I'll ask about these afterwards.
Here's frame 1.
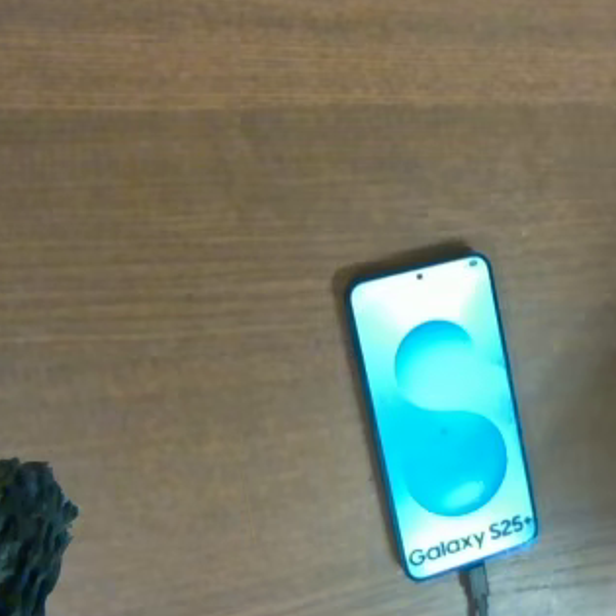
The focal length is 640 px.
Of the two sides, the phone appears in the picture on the right.
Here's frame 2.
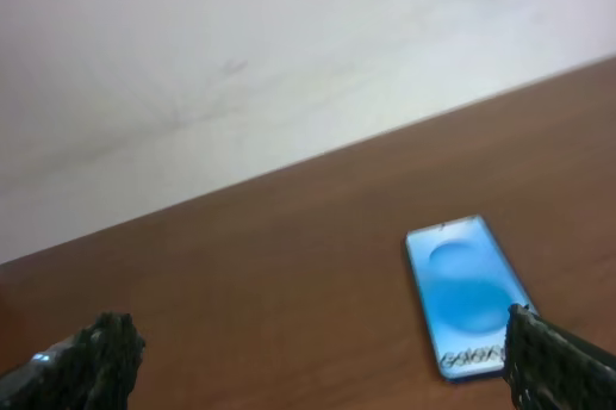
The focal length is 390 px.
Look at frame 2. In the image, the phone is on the right.
